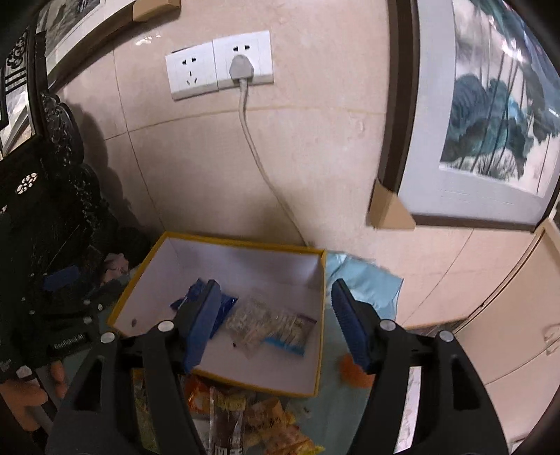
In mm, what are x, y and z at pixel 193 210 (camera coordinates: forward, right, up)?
(447, -184, 39)

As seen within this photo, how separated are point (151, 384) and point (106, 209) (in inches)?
19.07

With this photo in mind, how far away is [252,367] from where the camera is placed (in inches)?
12.05

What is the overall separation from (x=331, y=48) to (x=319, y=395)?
1.722 feet

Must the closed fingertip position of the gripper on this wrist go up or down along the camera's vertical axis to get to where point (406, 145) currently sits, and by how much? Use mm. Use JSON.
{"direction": "up", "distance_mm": 157}

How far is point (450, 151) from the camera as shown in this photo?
25.2 centimetres

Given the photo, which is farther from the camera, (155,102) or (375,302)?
(375,302)

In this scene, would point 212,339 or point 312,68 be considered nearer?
point 312,68

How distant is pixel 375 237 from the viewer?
43.8 cm

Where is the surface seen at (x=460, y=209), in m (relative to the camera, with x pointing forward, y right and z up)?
(0.319, 0.373, 0.039)

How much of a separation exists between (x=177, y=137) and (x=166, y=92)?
0.090 meters

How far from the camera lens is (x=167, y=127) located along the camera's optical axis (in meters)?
0.320

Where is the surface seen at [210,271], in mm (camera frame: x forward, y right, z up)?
(453, -148, -95)

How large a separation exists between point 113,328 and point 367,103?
0.528 metres

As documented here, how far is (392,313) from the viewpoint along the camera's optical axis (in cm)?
36.7

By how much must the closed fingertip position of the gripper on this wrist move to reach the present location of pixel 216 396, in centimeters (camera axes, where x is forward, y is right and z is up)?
(8.5, -8.2, -18.7)

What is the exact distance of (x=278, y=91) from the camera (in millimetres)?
272

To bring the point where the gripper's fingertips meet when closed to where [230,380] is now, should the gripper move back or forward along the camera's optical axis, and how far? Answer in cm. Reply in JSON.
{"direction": "forward", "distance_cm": 7.0}

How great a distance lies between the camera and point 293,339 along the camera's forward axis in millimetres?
327

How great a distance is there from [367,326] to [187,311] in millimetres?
75

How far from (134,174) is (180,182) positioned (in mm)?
125

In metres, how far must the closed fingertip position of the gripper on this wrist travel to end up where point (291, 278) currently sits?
0.290

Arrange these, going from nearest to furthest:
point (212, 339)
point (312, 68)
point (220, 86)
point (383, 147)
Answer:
point (312, 68)
point (220, 86)
point (383, 147)
point (212, 339)

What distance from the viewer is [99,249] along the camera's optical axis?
1.411ft

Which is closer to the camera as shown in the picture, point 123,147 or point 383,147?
point 383,147

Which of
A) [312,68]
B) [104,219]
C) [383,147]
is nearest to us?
[312,68]

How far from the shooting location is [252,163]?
359 millimetres
